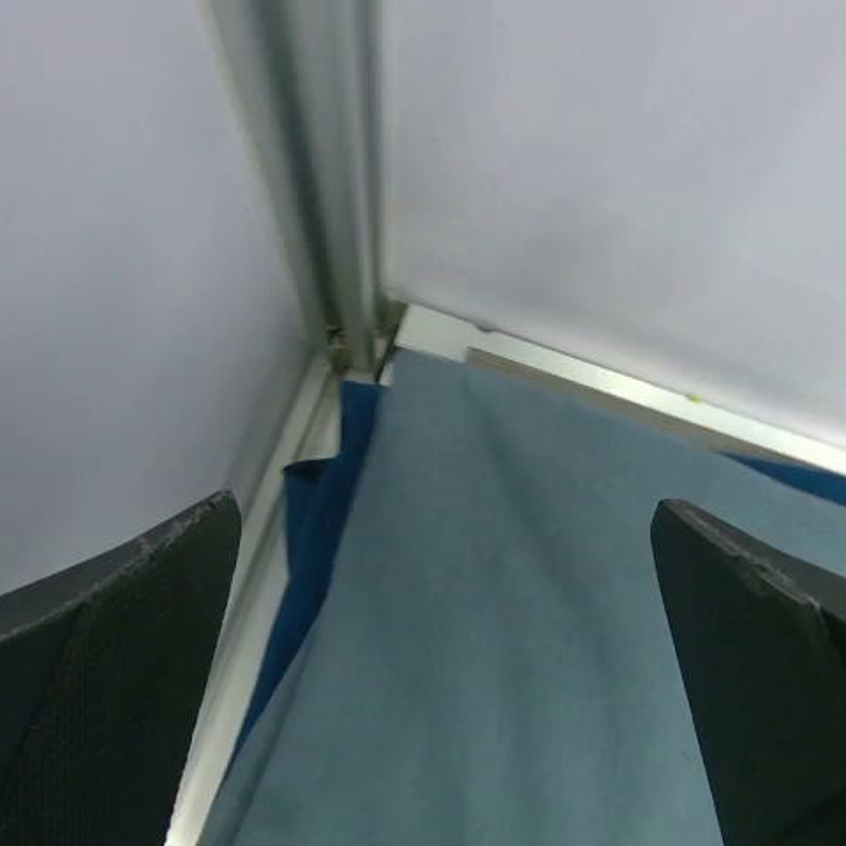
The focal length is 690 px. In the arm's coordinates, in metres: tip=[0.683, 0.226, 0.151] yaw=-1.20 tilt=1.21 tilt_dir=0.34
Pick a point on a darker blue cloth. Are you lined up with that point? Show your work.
Darker blue cloth: pixel (312, 529)
Where the gripper would land if lowered vertically: (435, 563)
Offset right in the image: about -0.041 m
Offset up in the image: about 0.011 m
Image right, in the arm's axes = (cos(yaw), sin(yaw)) = (cos(-1.20), sin(-1.20)) = (0.362, -0.932)
Image up, in the arm's axes = (-sin(yaw), cos(yaw)) = (0.932, 0.362)
Move = offset right * image right + offset up * image up = -0.041 * (0.362, -0.932) + 0.011 * (0.932, 0.362) = (-0.005, 0.042) m
Goal = tip + move = (0.683, 0.226) + (-0.005, 0.042) = (0.678, 0.268) m
Length of the move = sqrt((-0.005)^2 + 0.042^2) = 0.042 m
Lined up (within 0.02 m)? 0.042 >= 0.02, so no
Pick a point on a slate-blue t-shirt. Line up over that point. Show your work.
Slate-blue t-shirt: pixel (503, 615)
Where the gripper would land if lowered vertically: (435, 563)
Offset right in the image: about 0.023 m
Offset up in the image: about -0.016 m
Image right, in the arm's axes = (cos(yaw), sin(yaw)) = (cos(-1.20), sin(-1.20)) = (0.362, -0.932)
Image up, in the arm's axes = (-sin(yaw), cos(yaw)) = (0.932, 0.362)
Move = offset right * image right + offset up * image up = 0.023 * (0.362, -0.932) + (-0.016) * (0.932, 0.362) = (-0.007, -0.027) m
Goal = tip + move = (0.683, 0.226) + (-0.007, -0.027) = (0.676, 0.199) m
Length of the move = sqrt((-0.007)^2 + (-0.027)^2) = 0.028 m
Lined up already (within 0.02 m)? 0.028 >= 0.02, so no
